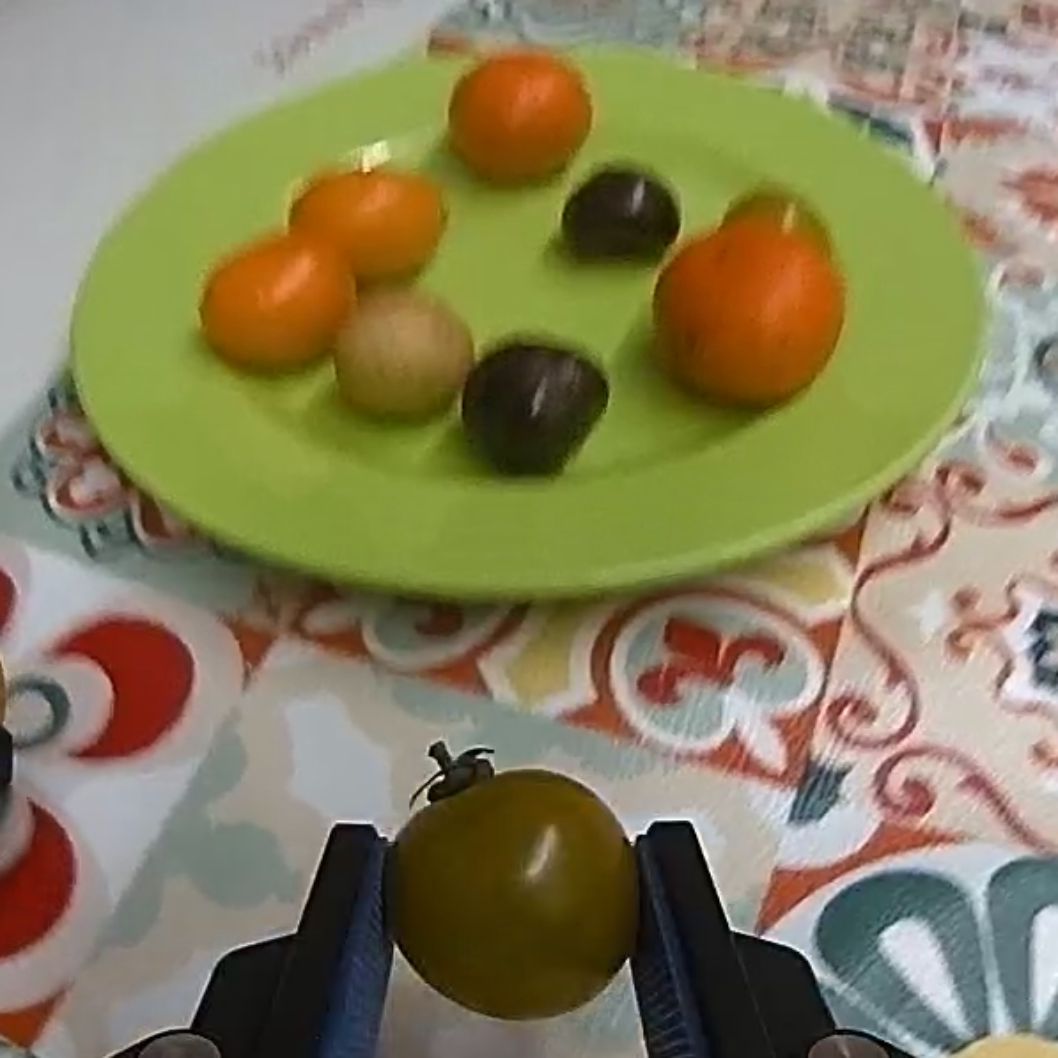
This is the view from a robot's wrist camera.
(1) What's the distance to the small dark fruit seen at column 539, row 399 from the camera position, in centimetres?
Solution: 20.8 centimetres.
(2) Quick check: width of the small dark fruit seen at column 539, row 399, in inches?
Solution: The small dark fruit seen at column 539, row 399: about 1.0 inches.
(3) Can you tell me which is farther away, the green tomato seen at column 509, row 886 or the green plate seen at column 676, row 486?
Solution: The farther one is the green plate.
